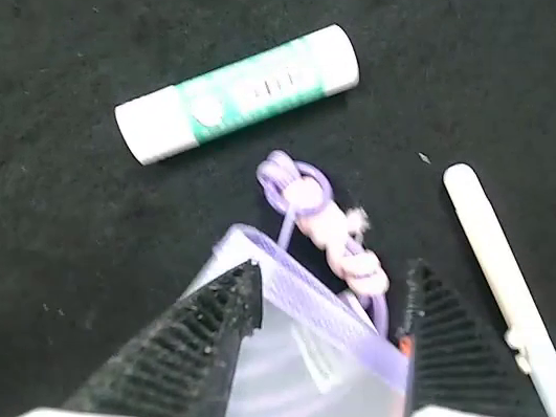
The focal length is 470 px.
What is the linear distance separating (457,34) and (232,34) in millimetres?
96

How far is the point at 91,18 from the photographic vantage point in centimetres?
19.7

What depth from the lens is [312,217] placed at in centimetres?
18.4

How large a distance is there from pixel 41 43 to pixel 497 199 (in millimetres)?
200

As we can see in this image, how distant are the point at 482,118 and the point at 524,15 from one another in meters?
0.05

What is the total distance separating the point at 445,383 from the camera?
0.09 meters

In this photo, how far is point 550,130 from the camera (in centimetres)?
20.3

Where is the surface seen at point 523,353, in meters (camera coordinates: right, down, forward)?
(0.100, 0.059, 0.191)

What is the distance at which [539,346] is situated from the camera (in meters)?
0.19

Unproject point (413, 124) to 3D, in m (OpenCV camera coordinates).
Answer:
(0.058, -0.036, 0.203)

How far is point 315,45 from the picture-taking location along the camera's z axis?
0.18 meters

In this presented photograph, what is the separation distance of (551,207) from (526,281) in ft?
0.11

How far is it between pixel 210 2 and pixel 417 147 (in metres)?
0.11

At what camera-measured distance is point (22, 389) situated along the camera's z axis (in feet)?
0.63

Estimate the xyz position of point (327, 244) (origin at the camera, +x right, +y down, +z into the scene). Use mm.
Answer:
(19, 14, 184)

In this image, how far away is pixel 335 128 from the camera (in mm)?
202

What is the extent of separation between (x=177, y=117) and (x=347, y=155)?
71mm

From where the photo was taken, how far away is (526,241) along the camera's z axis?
0.20 metres
